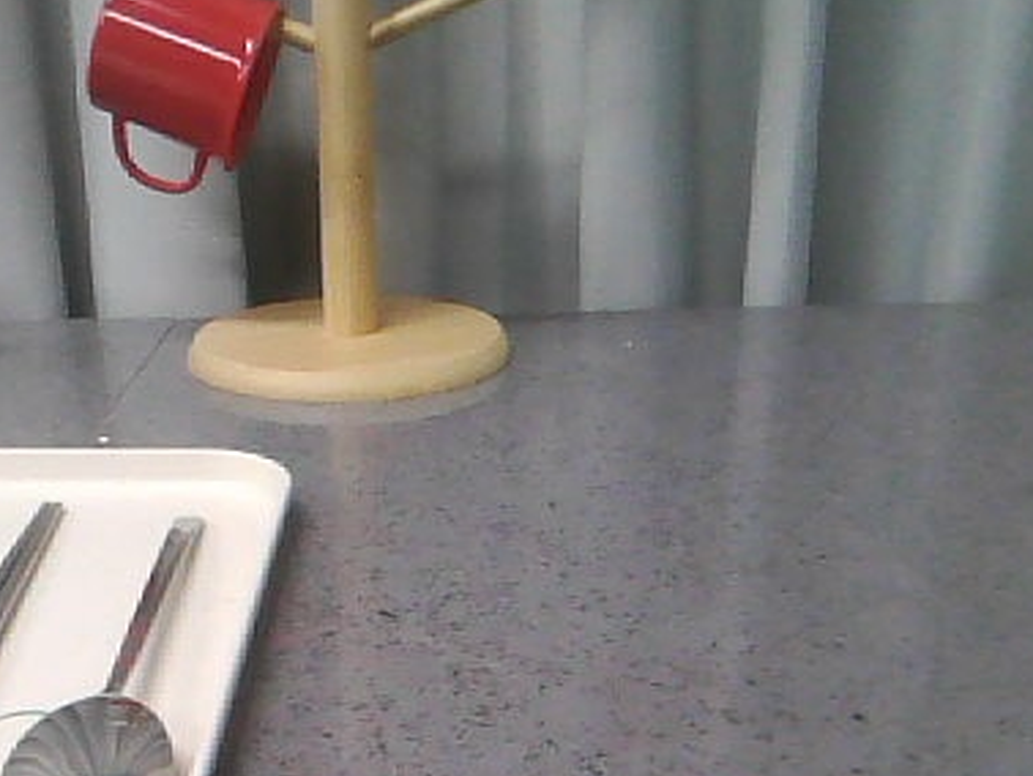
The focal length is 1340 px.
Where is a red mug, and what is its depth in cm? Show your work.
Position in the image: (187, 45)
Opposite edges: (92, 53), (258, 108)
Apparent size = √((258 − 92)² + (108 − 53)²) = 175 px
True size ≈ 7.2 cm
Distance from the camera = focal length × true size / apparent size = 1340 × 7.2 / 175 = 55.1 cm
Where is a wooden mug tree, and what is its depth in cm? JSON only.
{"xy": [356, 342], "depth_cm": 61.0}
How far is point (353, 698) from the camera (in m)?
0.335
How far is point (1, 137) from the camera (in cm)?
68.5
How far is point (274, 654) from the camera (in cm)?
35.7
